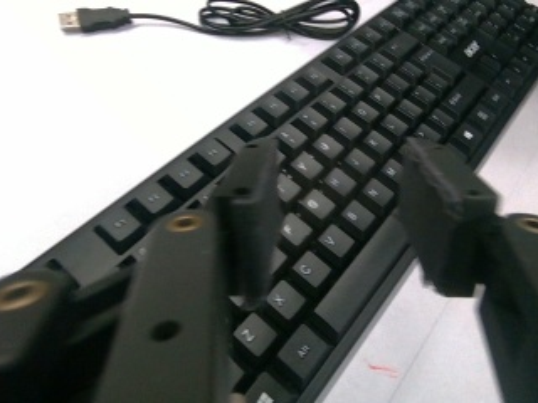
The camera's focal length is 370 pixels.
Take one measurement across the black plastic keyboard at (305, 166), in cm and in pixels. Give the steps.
Actual size ≈ 12.8 cm
Opposite edges: (257, 100), (393, 285)
Size in the image = √((393 - 257)² + (285 - 100)²) = 230 px
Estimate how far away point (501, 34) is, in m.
0.296
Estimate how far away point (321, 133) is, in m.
0.213
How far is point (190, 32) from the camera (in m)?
0.274
